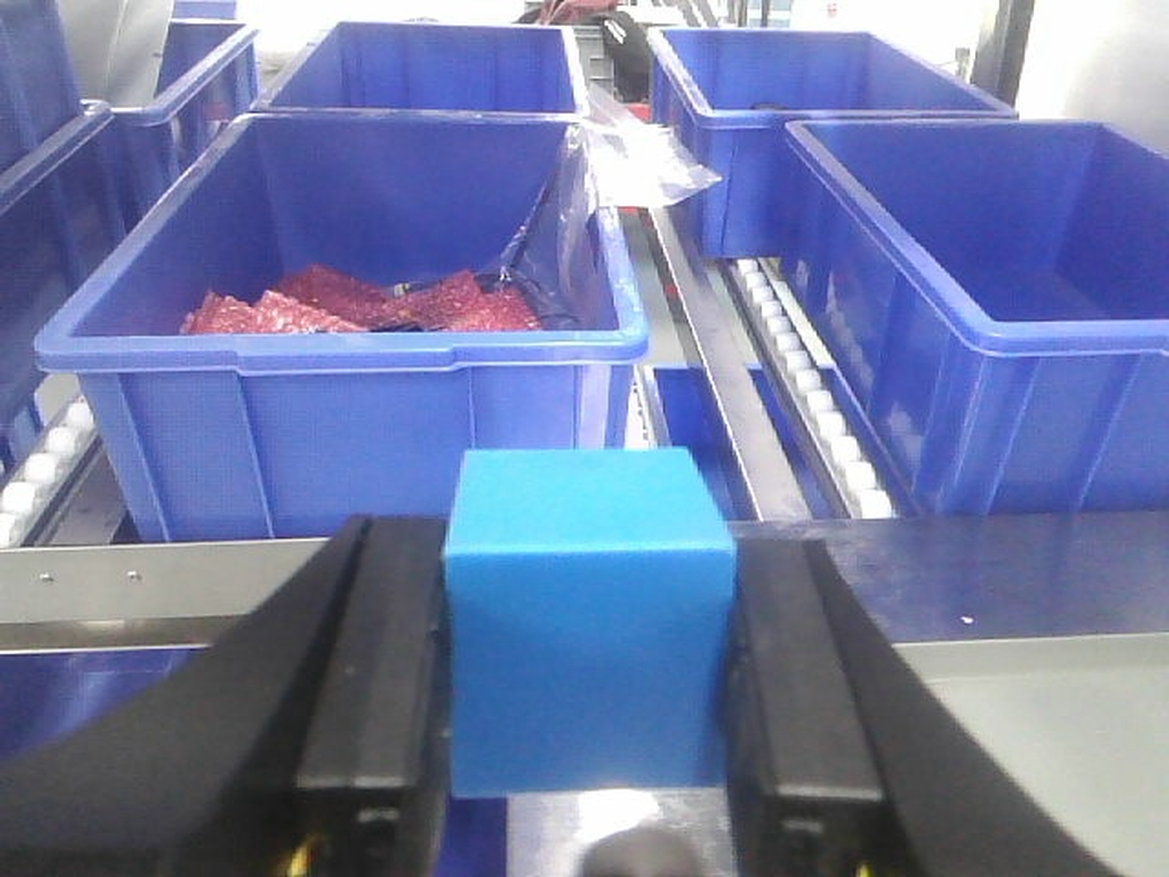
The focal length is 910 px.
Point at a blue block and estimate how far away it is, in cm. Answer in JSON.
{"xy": [589, 612], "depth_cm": 10.6}
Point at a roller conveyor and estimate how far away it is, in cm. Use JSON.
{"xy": [804, 366], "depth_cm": 84.8}
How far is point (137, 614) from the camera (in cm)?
62.5
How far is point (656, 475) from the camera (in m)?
0.12
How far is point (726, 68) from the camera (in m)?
1.32
